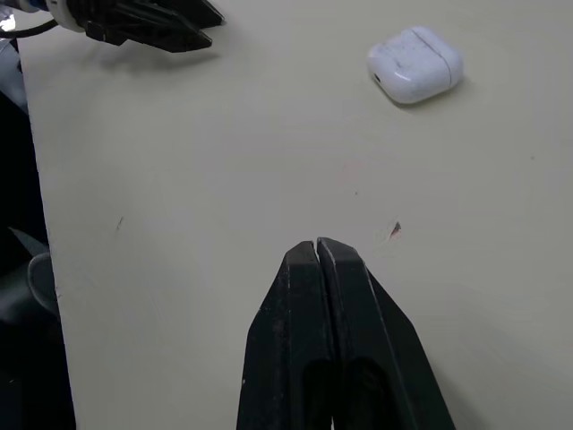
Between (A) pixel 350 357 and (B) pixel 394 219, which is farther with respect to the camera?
(B) pixel 394 219

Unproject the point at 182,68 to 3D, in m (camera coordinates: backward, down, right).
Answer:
(-0.269, -0.114, -0.080)

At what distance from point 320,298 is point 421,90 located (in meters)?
0.163

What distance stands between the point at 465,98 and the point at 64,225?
9.53 inches

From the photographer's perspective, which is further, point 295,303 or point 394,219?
point 394,219

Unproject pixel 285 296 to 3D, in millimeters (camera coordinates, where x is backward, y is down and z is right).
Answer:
(-70, 16, 0)

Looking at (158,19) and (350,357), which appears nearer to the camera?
(350,357)

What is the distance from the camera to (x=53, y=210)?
0.702 ft

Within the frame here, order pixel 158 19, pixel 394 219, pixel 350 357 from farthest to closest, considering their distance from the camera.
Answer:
pixel 158 19, pixel 394 219, pixel 350 357

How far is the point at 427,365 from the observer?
6.1 cm

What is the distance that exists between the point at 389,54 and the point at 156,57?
0.619 feet

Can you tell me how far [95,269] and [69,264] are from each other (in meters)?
0.018

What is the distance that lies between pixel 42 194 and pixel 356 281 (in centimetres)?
23.1

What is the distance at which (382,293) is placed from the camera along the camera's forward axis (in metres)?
0.071

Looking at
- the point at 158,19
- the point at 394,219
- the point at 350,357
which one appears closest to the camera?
the point at 350,357

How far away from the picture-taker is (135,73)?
0.279 m

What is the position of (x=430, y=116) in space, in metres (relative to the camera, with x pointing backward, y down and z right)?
(-0.193, -0.055, 0.080)

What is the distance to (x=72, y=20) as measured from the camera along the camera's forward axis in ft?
0.844

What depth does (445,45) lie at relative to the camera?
196 mm

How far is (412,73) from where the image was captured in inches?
7.46

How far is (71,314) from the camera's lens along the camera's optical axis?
0.559 feet

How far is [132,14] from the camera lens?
247mm

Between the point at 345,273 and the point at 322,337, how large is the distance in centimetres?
1.6
